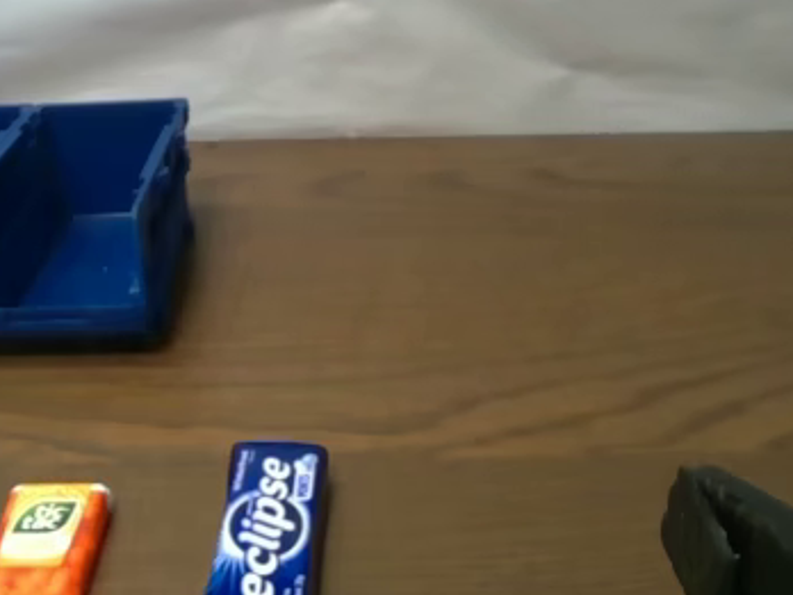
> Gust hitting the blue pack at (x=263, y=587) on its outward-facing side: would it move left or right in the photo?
right
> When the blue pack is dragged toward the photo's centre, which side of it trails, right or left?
left
